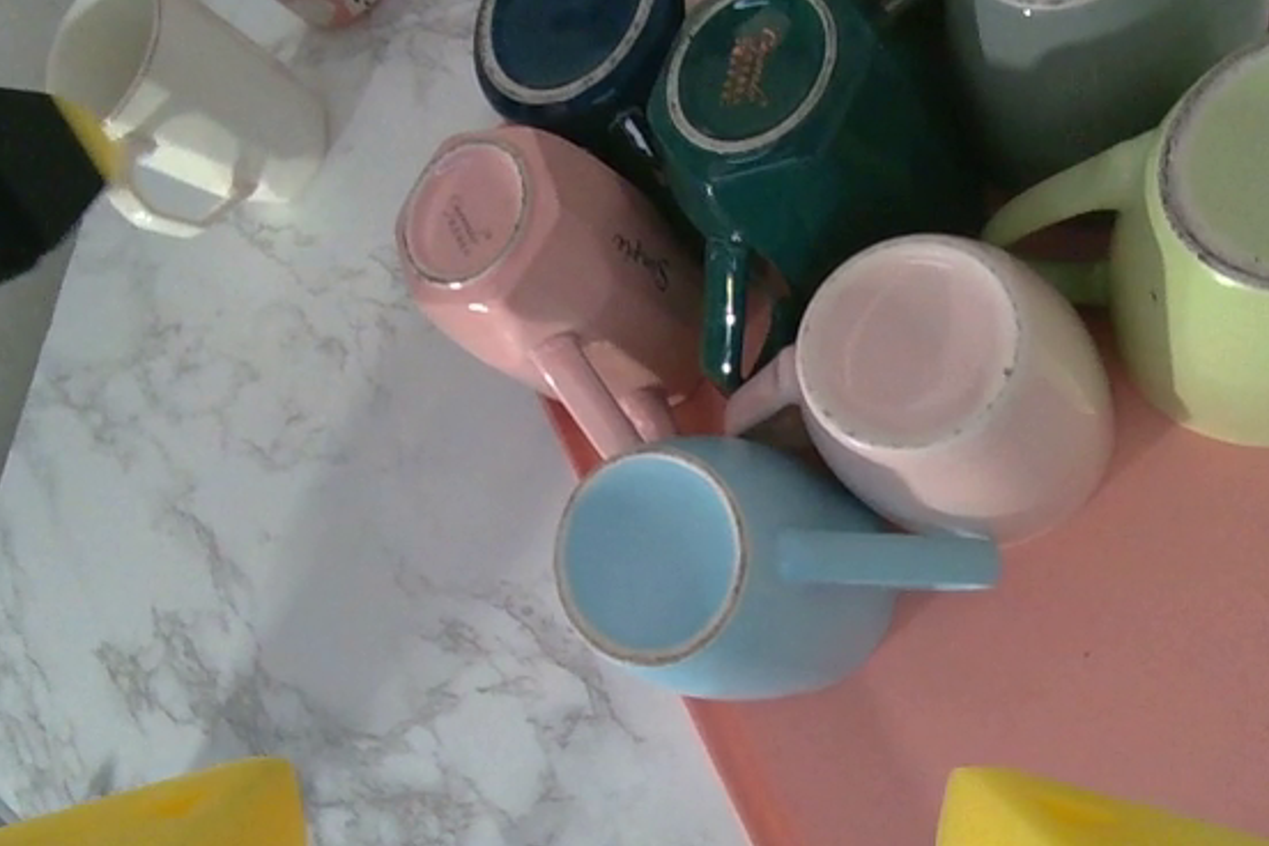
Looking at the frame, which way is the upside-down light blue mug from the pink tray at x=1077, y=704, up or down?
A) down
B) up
B
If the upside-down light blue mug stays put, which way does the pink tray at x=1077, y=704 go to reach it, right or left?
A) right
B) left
B
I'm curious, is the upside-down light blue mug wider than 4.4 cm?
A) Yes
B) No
A
